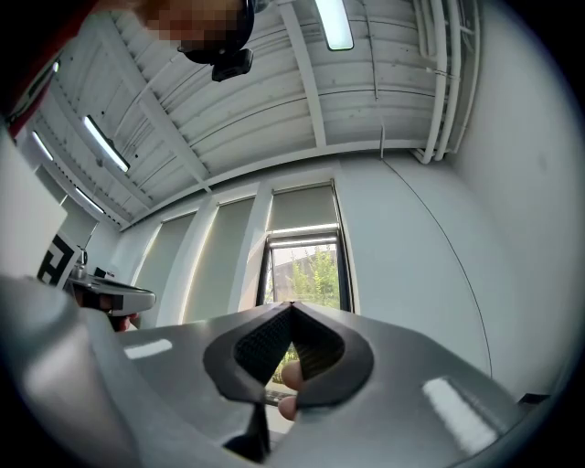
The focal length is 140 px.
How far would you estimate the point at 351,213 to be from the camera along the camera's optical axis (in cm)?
100.1

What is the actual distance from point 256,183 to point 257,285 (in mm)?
1191

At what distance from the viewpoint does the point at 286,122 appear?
1266 millimetres

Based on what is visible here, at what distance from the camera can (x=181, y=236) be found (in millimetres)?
1871

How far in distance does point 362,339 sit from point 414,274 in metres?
0.929

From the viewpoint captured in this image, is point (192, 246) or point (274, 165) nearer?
point (192, 246)

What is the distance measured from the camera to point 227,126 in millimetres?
1302

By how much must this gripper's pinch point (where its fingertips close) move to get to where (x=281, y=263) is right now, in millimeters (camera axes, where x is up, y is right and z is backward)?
(-255, -103, -1307)

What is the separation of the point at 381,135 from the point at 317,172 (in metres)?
0.813

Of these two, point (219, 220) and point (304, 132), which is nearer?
point (304, 132)

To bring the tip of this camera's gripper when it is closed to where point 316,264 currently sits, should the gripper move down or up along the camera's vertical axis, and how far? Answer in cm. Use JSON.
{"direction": "down", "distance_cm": 24.7}

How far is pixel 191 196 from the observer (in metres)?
2.095

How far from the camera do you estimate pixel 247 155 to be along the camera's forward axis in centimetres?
161.2

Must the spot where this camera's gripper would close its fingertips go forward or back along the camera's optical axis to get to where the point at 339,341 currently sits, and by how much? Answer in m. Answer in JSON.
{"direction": "back", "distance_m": 0.049}

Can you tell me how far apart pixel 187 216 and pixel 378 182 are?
2.849m

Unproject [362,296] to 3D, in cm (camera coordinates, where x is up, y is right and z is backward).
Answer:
(-34.7, 39.2, -68.0)

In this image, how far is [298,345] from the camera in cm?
9.3

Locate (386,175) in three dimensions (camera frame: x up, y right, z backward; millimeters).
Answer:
(563, 915, -1132)

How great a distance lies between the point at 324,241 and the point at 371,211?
1.624 feet

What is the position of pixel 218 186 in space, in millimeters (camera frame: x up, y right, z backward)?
(734, -1108, -1909)

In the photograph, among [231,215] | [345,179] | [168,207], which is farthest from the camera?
[168,207]

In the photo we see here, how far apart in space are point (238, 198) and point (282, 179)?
0.714 meters

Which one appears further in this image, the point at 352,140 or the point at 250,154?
the point at 250,154

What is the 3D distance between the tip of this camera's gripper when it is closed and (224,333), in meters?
0.056

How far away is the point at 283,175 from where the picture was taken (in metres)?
1.532

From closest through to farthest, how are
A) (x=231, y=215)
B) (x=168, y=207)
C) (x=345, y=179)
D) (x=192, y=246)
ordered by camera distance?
(x=345, y=179) → (x=192, y=246) → (x=231, y=215) → (x=168, y=207)

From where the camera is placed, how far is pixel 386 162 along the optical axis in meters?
1.242
